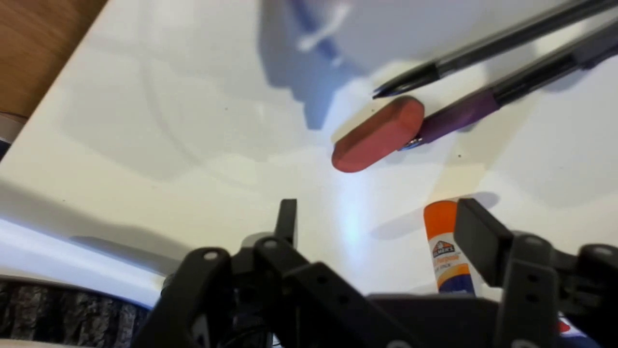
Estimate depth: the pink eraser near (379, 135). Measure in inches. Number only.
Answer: 7.2
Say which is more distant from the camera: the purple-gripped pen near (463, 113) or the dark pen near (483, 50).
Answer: purple-gripped pen
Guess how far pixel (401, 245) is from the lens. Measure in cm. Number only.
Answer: 30.7
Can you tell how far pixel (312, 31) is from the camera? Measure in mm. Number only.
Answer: 146
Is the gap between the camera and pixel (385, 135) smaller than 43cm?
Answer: yes
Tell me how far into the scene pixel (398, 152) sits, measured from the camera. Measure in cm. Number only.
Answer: 20.7
